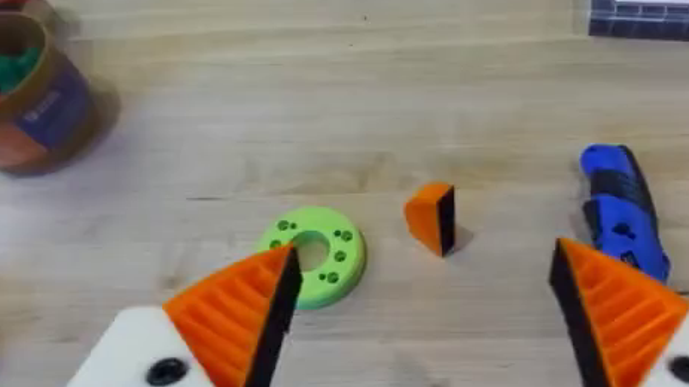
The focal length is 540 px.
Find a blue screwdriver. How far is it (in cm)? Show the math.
Location: (621, 224)
Endpoints: (587, 224), (653, 206)
Size in pixels = √((653 − 587)² + (224 − 206)²) = 68 px
Actual size ≈ 5.2 cm
Depth = focal length × actual size ÷ size in pixels = 540 × 5.2 ÷ 68 = 41.3 cm
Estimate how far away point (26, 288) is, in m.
0.479
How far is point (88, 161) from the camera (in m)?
0.547
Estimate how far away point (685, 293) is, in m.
0.427
